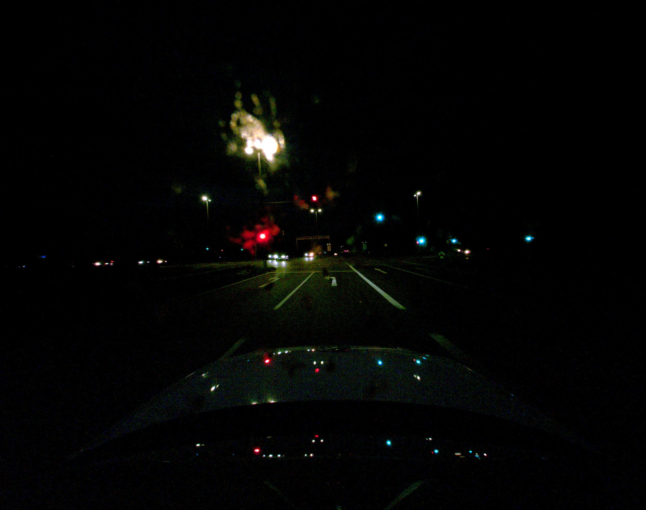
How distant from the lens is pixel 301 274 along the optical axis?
17.9 meters

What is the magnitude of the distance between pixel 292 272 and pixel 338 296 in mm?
11549

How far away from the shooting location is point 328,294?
8.97 m

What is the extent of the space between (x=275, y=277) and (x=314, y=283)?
173 inches

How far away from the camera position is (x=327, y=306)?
6975mm

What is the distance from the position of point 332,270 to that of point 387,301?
1292 centimetres

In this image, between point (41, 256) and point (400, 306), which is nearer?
point (400, 306)

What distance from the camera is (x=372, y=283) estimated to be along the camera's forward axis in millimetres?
11761

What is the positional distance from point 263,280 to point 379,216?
19.5m

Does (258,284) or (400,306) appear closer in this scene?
(400,306)

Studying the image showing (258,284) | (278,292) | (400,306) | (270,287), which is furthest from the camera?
(258,284)

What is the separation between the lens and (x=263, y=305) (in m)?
7.20

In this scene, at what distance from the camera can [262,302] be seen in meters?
7.74

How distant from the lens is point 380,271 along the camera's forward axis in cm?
1878

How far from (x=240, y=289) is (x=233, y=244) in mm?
59907

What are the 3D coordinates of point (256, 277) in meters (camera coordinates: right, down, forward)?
(-4.78, 1.58, 16.20)

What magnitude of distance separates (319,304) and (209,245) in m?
40.9

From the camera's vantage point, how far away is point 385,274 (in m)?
15.9

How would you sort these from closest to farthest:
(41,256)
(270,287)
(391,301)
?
(391,301) < (270,287) < (41,256)

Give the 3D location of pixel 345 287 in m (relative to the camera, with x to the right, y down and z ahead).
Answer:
(0.78, 1.48, 10.81)

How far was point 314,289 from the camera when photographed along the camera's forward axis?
10365mm

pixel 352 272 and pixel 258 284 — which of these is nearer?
pixel 258 284

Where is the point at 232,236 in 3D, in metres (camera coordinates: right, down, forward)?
(-26.05, -4.66, 66.34)
